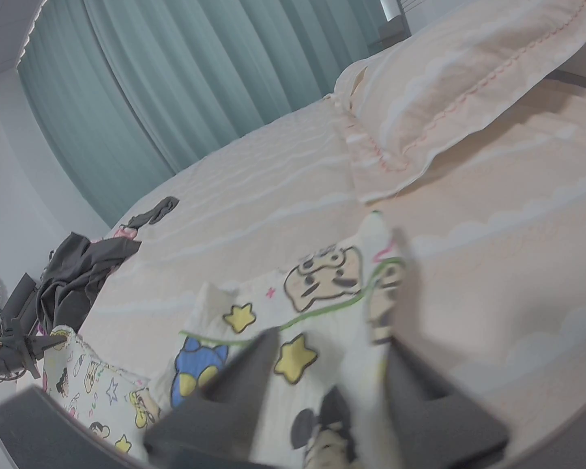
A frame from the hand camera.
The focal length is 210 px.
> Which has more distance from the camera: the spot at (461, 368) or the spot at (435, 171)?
The spot at (435, 171) is the farther one.
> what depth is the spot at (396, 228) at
I'd say 13.1 centimetres.
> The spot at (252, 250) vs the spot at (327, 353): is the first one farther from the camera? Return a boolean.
true
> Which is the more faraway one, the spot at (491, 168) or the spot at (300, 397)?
I think the spot at (491, 168).
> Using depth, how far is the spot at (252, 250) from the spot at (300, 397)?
approx 12.7 centimetres
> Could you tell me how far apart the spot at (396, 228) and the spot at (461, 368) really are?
I get 9.3 centimetres.
